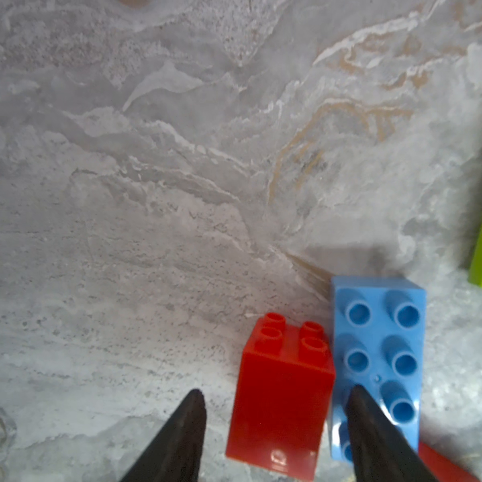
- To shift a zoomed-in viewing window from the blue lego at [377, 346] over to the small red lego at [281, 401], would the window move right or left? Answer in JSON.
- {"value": "left"}
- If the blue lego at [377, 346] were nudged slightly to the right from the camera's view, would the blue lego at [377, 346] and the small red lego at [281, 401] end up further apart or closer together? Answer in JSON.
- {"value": "further apart"}
